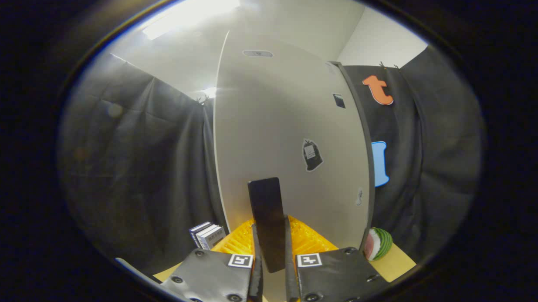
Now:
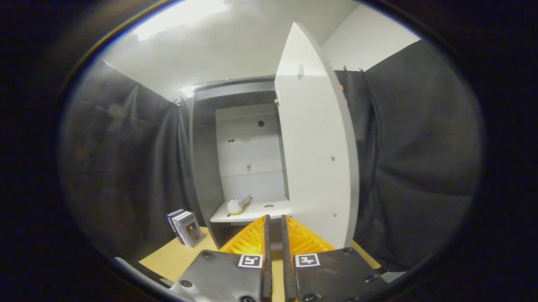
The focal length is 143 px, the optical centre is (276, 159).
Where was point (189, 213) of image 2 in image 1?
[217, 228]
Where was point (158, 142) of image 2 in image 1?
[180, 144]
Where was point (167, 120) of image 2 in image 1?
[190, 119]
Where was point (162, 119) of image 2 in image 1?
[185, 118]
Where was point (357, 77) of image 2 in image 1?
[396, 74]
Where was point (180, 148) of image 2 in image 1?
[207, 151]
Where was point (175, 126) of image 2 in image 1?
[200, 127]
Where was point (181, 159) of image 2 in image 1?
[209, 163]
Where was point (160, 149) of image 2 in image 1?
[182, 153]
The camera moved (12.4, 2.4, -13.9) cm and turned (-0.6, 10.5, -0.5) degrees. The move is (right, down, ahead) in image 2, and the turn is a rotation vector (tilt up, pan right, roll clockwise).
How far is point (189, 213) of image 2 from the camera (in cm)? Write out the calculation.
Same point in image 1: (217, 228)
Lens distortion: too large to triangulate
Estimated depth ≈ 67.6 cm
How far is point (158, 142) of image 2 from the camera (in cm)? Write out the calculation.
Same point in image 1: (180, 144)
Lens distortion: too large to triangulate
Estimated depth ≈ 80.6 cm
